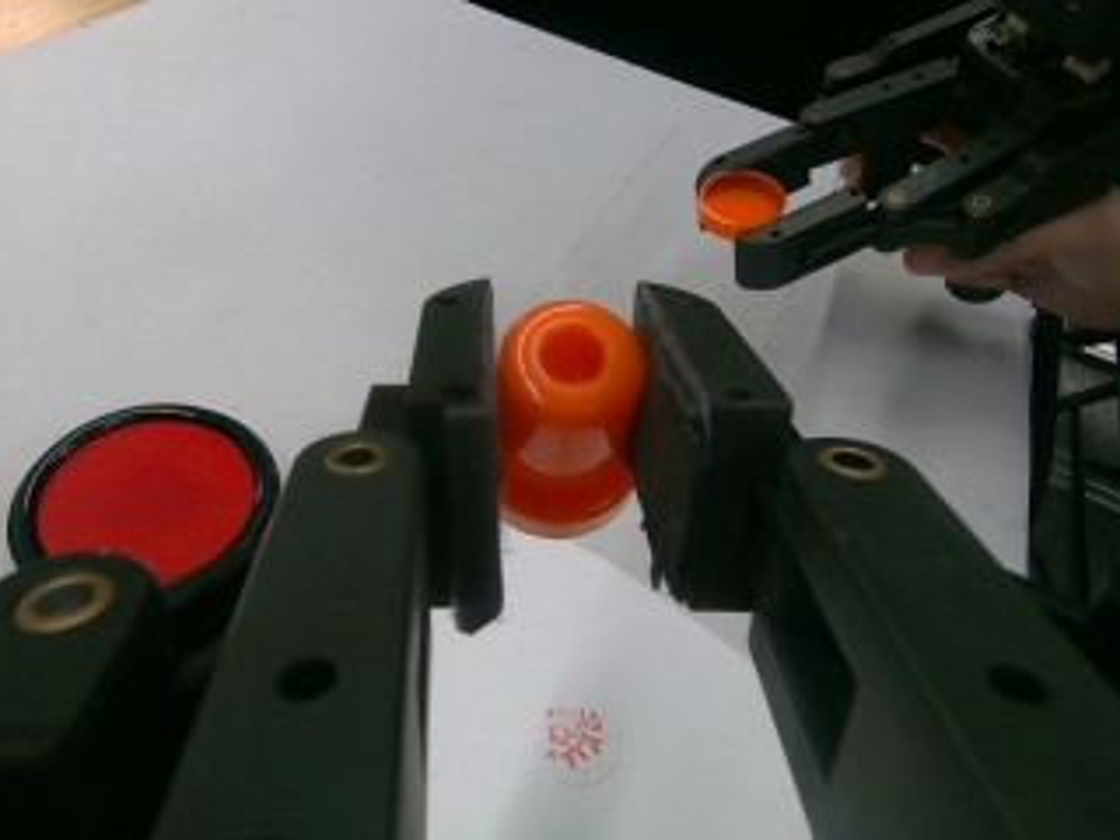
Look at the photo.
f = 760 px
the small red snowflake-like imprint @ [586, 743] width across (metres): 0.02
